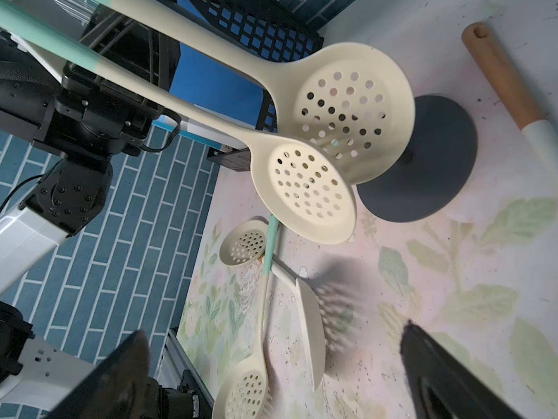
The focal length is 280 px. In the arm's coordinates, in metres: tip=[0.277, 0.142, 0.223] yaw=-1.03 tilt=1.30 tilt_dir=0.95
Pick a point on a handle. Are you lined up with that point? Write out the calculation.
Handle: at (488, 54)
Where the gripper would land if it went straight down: (519, 369)
Error right in the image ~ 0.084 m, ignoring height (the point only appears left of the landing spot because of the viewpoint)
Error up in the image ~ 0.228 m
Image right, in the arm's axes = (cos(yaw), sin(yaw)) = (cos(-1.03), sin(-1.03)) = (0.515, -0.857)
Image up, in the arm's axes = (-sin(yaw), cos(yaw)) = (0.857, 0.515)
Move = error right * image right + error up * image up = 0.084 * (0.515, -0.857) + 0.228 * (0.857, 0.515) = (0.239, 0.045) m
Target = tip + move = (0.277, 0.142) + (0.239, 0.045) = (0.516, 0.187) m
Length of the move = sqrt(0.239**2 + 0.045**2) = 0.243 m
Lined up (within 0.02 m)? 0.243 >= 0.02, so no
